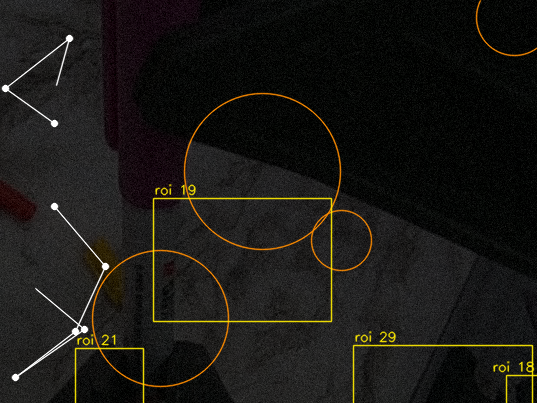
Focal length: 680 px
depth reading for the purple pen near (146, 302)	4.9 in
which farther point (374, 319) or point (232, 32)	point (374, 319)
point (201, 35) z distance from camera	3.6 in
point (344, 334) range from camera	18.6 in
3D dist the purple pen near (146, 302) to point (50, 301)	9.1 in
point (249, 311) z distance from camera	16.7 in
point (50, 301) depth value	13.2 in
